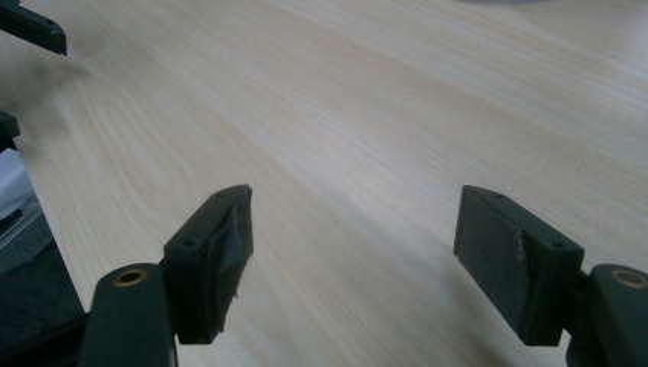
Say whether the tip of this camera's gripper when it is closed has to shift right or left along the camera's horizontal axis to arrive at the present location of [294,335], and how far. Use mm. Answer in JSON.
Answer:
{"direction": "left", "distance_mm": 20}

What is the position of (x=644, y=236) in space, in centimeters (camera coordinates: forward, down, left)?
(11.0, 1.8, -10.7)

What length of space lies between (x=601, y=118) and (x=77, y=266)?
0.25 m

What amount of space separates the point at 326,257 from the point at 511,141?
9.0 centimetres

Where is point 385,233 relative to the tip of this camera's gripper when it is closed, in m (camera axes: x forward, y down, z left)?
(0.021, 0.013, -0.016)

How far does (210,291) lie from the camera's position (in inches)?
2.73

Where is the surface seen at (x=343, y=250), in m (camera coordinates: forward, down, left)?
(0.135, 0.027, -0.008)

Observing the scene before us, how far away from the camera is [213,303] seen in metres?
0.07

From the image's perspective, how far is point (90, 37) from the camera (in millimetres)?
269

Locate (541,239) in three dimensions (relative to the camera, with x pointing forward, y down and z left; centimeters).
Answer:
(6.8, 1.2, -4.5)

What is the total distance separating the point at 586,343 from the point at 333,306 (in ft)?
0.26

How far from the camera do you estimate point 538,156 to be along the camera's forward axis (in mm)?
131

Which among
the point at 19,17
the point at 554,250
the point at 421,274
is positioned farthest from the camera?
the point at 19,17

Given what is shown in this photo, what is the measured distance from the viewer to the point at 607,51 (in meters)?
0.14

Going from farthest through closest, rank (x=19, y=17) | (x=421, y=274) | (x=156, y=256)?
(x=19, y=17)
(x=156, y=256)
(x=421, y=274)

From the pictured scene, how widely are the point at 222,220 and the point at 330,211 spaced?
0.07 metres

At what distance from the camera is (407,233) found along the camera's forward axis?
13.1 cm

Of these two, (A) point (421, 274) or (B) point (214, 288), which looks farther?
(A) point (421, 274)

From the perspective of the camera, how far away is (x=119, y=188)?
0.18m

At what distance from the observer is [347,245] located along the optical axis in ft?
0.44

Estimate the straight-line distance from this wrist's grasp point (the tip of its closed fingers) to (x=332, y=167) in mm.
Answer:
43

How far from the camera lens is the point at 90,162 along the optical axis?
199 mm

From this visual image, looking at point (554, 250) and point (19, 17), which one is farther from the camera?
point (19, 17)

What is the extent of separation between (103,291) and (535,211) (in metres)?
0.14

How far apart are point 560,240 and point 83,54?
0.33 metres

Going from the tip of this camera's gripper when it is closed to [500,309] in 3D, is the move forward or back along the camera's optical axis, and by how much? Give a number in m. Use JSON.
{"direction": "back", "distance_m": 0.032}

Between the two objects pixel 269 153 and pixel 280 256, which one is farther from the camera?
pixel 269 153
